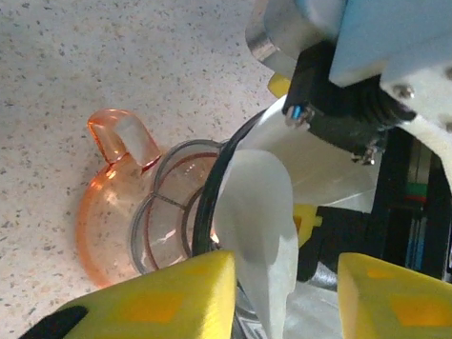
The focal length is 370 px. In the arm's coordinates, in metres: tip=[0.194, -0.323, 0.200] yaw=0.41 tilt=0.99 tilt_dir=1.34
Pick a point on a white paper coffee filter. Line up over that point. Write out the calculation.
White paper coffee filter: at (263, 212)
Spot straight below the gripper: (141, 254)
Error right in the image: about -0.001 m
Error up in the image: about 0.015 m
Image right, in the arm's axes = (cos(yaw), sin(yaw)) = (cos(0.41), sin(0.41)) = (0.917, 0.399)
Image up, in the arm's axes = (-sin(yaw), cos(yaw)) = (-0.399, 0.917)
Move = error right * image right + error up * image up = -0.001 * (0.917, 0.399) + 0.015 * (-0.399, 0.917) = (-0.007, 0.013) m
Goal = tip + move = (0.194, -0.323) + (-0.007, 0.013) = (0.187, -0.310) m
Length of the move = sqrt((-0.007)^2 + 0.013^2) = 0.015 m
Lined up before moving (within 0.02 m)? 0.015 < 0.02, so yes
